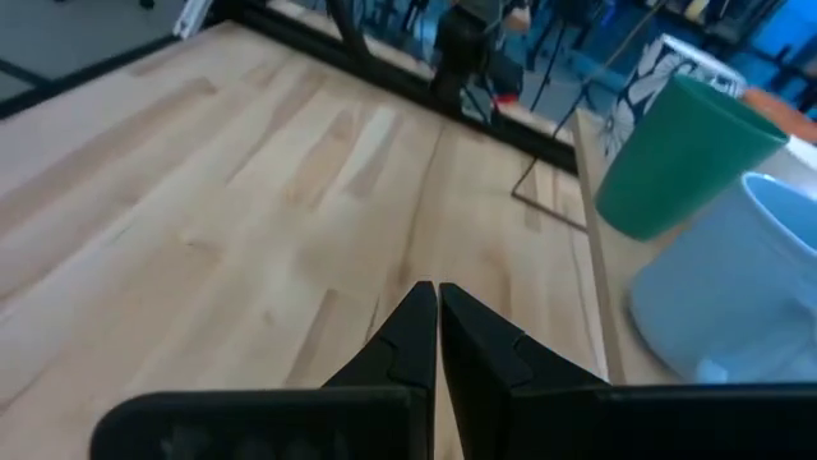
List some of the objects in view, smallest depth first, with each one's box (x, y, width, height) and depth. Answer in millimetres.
light blue mug: [631, 172, 186, 211], 180 mm
green cup: [595, 74, 193, 166], 252 mm
white cup: [754, 135, 63, 64], 280 mm

